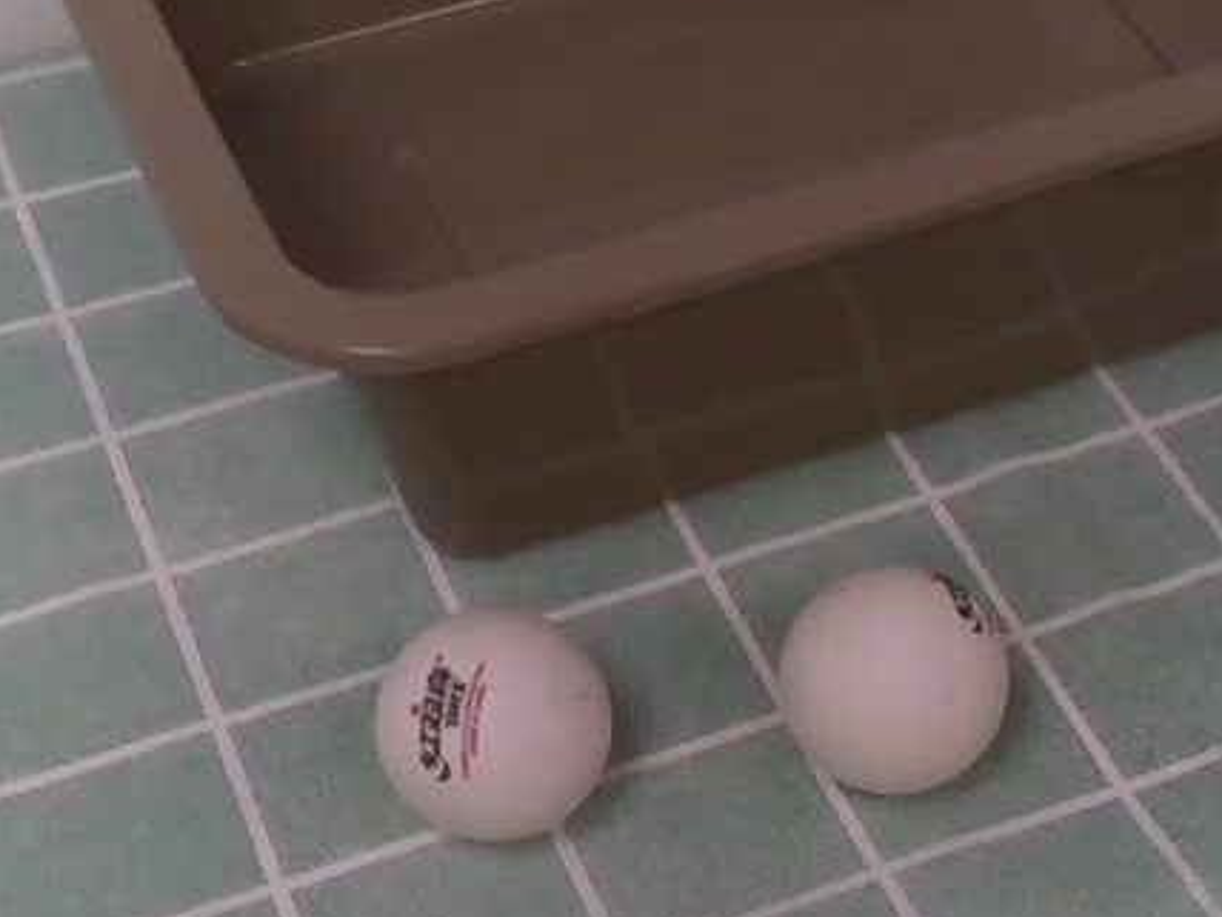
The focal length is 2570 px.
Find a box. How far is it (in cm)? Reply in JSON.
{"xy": [695, 141], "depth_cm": 57.3}
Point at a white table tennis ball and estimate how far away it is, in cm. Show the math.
Location: (886, 655)
Edges: (843, 578), (944, 780)
Size in pixels = √((944 − 843)² + (780 − 578)²) = 226 px
Actual size ≈ 3.8 cm
Distance from the camera = focal length × actual size / size in pixels = 2570 × 3.8 / 226 = 43.2 cm
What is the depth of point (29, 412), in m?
0.513
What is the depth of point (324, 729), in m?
0.460
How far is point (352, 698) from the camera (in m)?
0.465
